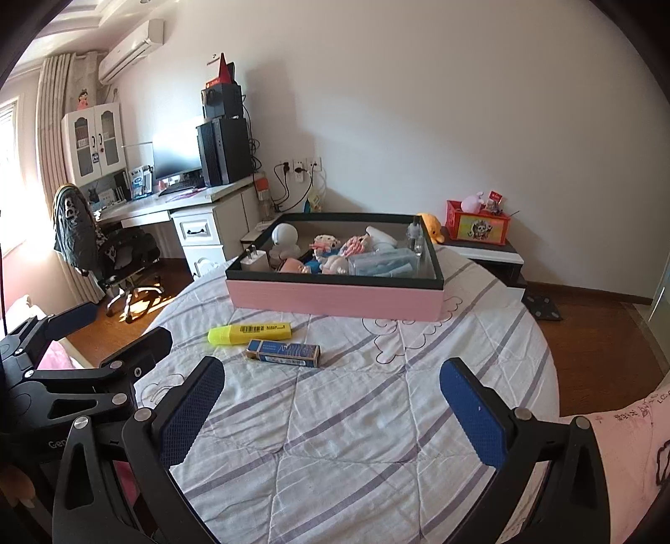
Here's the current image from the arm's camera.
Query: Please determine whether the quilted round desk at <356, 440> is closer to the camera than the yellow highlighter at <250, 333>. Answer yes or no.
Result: Yes
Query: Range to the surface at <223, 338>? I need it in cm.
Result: Roughly 28.6 centimetres from the viewpoint.
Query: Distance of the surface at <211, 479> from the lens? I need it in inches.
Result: It's 5.9 inches away.
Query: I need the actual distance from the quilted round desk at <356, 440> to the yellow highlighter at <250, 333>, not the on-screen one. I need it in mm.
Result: It comes to 170 millimetres.
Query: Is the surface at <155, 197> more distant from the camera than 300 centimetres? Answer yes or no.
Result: No
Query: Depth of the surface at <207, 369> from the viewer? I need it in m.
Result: Around 0.094 metres.
